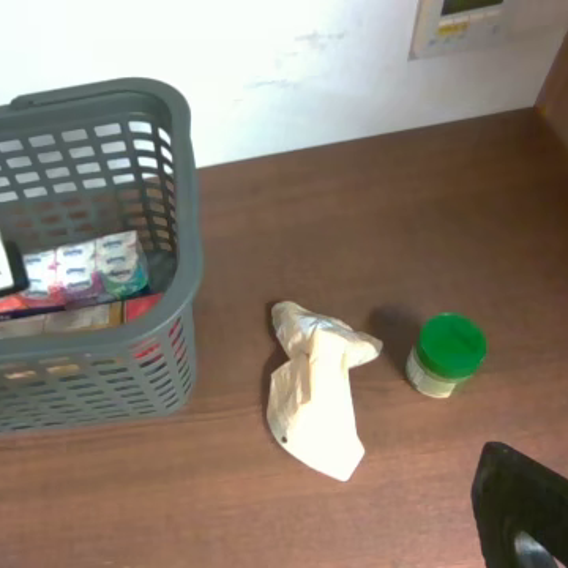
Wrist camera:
> I'd like the real length of the jar at [447, 354], please. Give it in mm.
About 97 mm
> Looking at this photo, what's the depth of the jar at [447, 354], in mm?
About 519 mm
